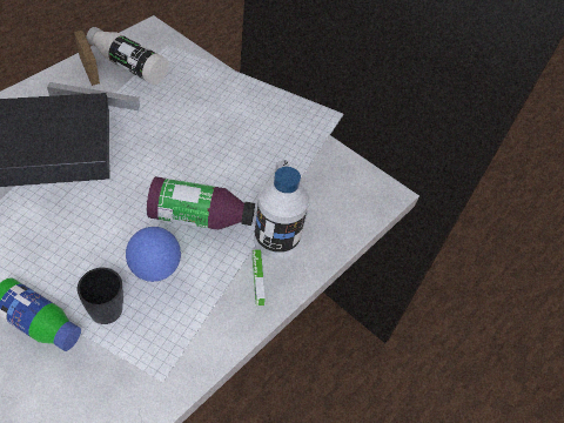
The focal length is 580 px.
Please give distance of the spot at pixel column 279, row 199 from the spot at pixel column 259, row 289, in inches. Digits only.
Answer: 4
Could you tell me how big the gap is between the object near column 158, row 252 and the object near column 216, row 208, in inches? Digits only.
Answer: 1
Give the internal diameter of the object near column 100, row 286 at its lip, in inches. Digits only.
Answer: 2
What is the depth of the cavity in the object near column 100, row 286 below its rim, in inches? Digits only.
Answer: 2
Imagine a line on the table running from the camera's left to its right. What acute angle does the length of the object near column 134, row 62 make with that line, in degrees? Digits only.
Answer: 33
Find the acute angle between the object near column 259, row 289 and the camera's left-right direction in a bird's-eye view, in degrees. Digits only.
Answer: 85
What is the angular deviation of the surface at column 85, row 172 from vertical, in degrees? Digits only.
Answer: 0
